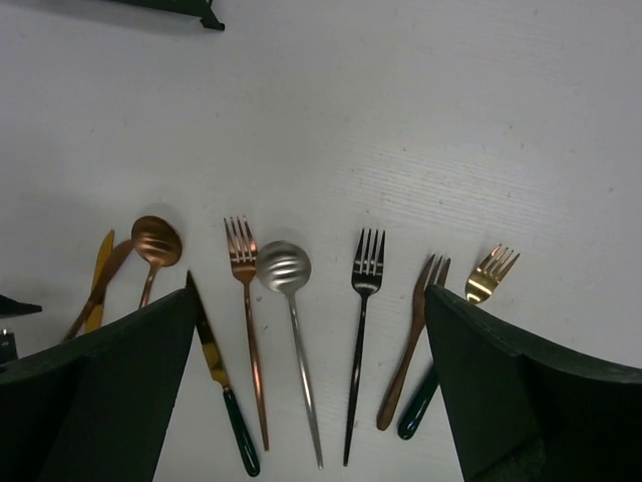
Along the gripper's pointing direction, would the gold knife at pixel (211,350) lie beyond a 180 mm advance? No
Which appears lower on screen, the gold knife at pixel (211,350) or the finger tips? In the image, the gold knife at pixel (211,350) appears lower than the finger tips.
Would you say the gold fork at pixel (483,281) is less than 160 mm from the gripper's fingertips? No
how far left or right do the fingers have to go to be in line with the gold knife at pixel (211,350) For the gold knife at pixel (211,350): 97 mm left.
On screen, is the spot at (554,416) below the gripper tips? Yes.
